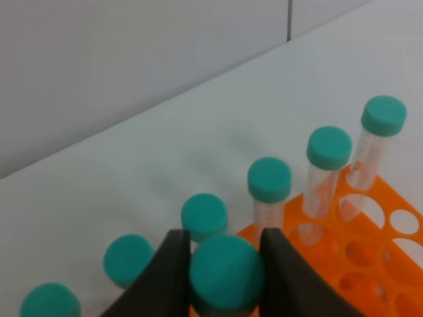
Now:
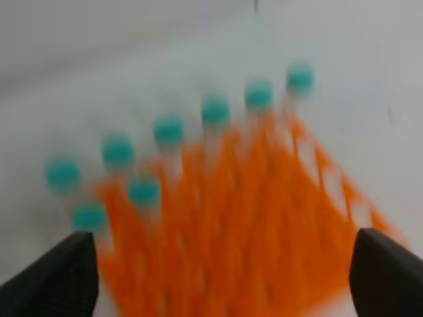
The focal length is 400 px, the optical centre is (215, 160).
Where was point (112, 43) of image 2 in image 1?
[124, 112]
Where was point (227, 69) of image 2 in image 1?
[258, 124]
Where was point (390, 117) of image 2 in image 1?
out of view
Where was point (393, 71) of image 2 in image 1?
out of view
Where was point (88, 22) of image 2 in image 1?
[94, 90]
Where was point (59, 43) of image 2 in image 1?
[62, 117]
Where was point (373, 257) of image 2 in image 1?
on the gripper
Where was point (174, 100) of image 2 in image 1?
[199, 167]
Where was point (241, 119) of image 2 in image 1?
hidden
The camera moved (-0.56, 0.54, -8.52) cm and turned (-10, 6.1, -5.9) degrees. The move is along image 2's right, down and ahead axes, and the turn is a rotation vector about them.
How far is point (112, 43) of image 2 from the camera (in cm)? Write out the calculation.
Match in image 1: (124, 112)
Lens distortion: small
With the camera's turn undone = (124, 112) rotated by (10, -6.1, 5.9) degrees = (83, 24)
Parallax in x = 83 − 112 = -29 px
Pixels from centre = 83 − 215 = -132 px
Depth = (focal length × move right − pixels from centre × move ahead) / parallax = (400 × (-0.56) − (-132) × (-8.52)) / (-29) = (-224 − 1124.64) / (-29) = -1348.64 / (-29) = 46.5 cm
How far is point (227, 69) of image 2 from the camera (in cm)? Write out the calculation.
Match in image 1: (258, 124)
Lens distortion: small
With the camera's turn undone = (258, 124) rotated by (10, -6.1, 5.9) degrees = (223, 55)
Parallax in y = 55 − 69 = -14 px
Pixels from centre = 55 − 160 = -105 px
Depth = (focal length × move down − pixels from centre × move ahead) / parallax = (400 × 0.54 − (-105) × (-8.52)) / (-14) = (216 − 894.6) / (-14) = -678.6 / (-14) = 48.5 cm
